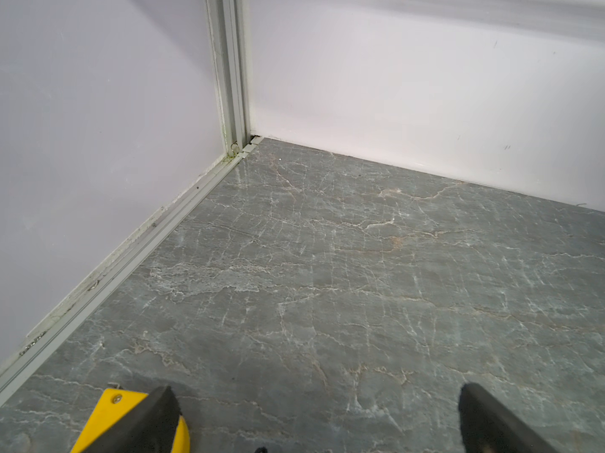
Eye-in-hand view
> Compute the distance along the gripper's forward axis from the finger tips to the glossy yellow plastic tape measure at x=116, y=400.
4.2 cm
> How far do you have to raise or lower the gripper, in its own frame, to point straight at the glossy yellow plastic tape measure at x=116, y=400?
5.8 cm down
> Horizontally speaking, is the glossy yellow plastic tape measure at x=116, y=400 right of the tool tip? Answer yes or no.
no
